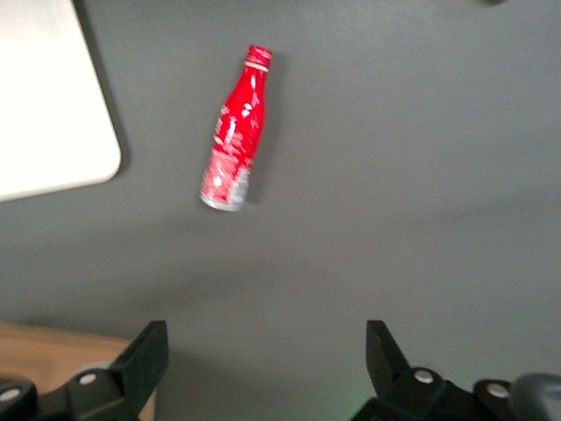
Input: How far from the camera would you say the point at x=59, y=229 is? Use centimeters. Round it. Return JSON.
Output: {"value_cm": 46}
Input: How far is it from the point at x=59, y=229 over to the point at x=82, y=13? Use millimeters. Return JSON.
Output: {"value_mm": 272}
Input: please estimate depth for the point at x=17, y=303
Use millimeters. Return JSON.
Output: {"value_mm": 486}
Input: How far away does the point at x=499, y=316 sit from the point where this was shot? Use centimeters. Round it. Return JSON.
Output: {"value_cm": 51}
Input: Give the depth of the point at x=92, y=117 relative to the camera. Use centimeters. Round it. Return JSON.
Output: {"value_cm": 41}
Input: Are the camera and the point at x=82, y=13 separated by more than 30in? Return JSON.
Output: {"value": false}
